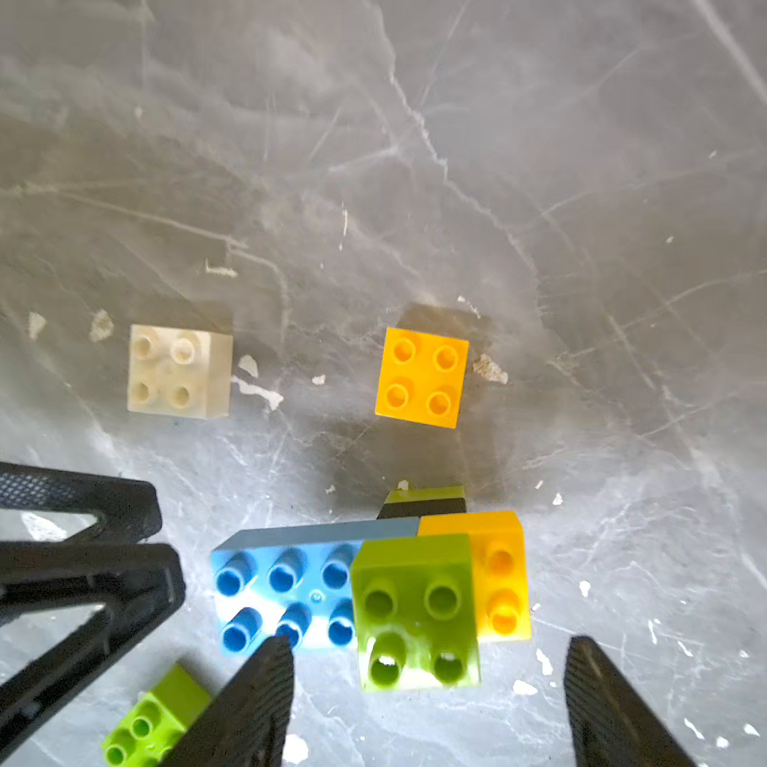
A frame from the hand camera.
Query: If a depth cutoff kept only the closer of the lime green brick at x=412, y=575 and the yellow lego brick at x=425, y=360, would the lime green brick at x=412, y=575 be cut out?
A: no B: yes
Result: A
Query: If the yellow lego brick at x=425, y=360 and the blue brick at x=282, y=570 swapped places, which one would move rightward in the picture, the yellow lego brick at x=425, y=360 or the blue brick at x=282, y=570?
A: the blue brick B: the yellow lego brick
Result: A
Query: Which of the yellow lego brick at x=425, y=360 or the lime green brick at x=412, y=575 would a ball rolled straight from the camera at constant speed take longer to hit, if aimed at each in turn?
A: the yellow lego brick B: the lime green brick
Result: A
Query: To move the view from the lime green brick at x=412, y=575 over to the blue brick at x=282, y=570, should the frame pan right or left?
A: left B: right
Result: A
